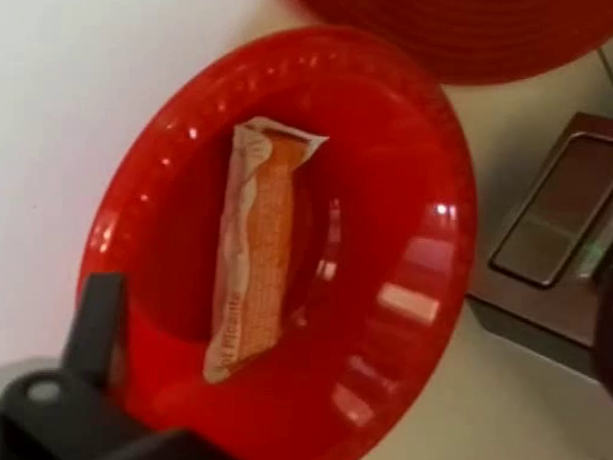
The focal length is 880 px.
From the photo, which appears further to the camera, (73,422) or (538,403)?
(538,403)

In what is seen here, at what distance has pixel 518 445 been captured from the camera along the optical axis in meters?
0.438

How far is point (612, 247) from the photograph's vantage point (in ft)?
1.039

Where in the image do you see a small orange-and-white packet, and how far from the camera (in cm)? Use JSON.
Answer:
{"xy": [256, 258], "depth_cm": 28.8}

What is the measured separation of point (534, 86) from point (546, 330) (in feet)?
0.371

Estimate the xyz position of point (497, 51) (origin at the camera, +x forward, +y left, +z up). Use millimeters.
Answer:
(349, -73, 70)

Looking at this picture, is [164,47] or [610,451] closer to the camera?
[164,47]

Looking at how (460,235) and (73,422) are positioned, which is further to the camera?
(460,235)

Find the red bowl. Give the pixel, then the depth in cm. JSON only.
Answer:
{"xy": [374, 269], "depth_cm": 30.9}

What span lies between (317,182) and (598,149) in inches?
4.44

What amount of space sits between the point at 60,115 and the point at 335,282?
118 millimetres

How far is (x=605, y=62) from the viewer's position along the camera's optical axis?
15.93 inches

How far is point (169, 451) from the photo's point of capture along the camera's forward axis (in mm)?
95

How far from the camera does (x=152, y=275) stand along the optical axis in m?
0.275

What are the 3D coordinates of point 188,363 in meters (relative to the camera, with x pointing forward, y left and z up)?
(0.292, 0.040, -0.045)

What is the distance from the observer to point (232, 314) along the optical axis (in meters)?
0.291

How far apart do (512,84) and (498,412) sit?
153mm

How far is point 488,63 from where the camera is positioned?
34.8 cm

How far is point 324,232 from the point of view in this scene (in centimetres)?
30.9
